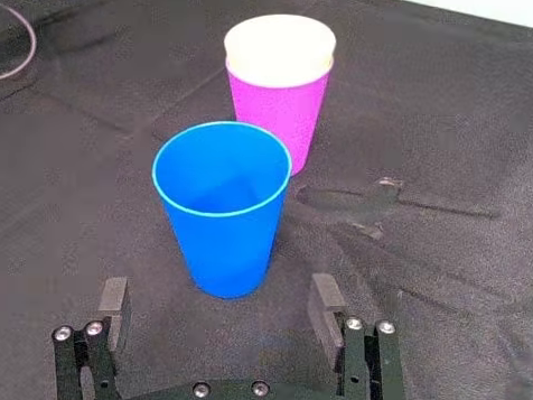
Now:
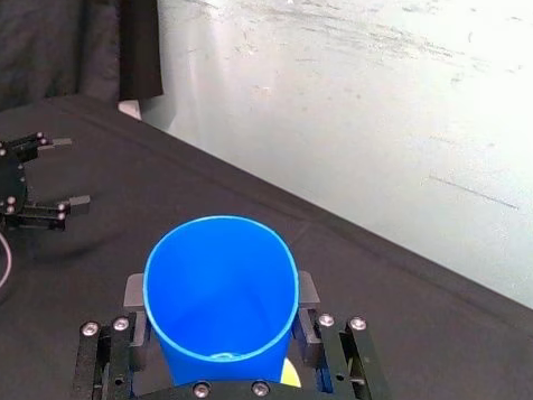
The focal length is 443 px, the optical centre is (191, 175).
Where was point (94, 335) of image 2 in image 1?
on the gripper
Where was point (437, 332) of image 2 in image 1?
[449, 54]
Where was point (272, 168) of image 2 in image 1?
out of view
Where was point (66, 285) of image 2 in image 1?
[91, 65]
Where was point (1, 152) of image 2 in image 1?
out of view
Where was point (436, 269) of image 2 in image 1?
[446, 13]
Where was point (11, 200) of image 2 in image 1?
out of view
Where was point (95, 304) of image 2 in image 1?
[123, 73]
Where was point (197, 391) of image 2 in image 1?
on the gripper
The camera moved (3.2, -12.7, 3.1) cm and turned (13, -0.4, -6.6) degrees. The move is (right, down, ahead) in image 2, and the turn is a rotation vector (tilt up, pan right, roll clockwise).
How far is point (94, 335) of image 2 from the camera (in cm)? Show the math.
Same point in image 1: it moves with the camera, so can't triangulate
Depth by eye: about 15.3 cm
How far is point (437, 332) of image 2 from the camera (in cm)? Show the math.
Same point in image 1: (449, 54)
Lens distortion: small
Without the rotation = (449, 54) rotated by (-13, 0.4, 6.6) degrees = (452, 186)
Disparity in y = 186 - 332 = -146 px
Pixels from centre = 186 - 175 = 11 px
Depth = (focal length * move down - pixels from centre * move ahead) / disparity = (443 * (-12.7) - 11 * 3.1) / (-146) = (-5626.1 - 34.1) / (-146) = -5660.2 / (-146) = 38.8 cm
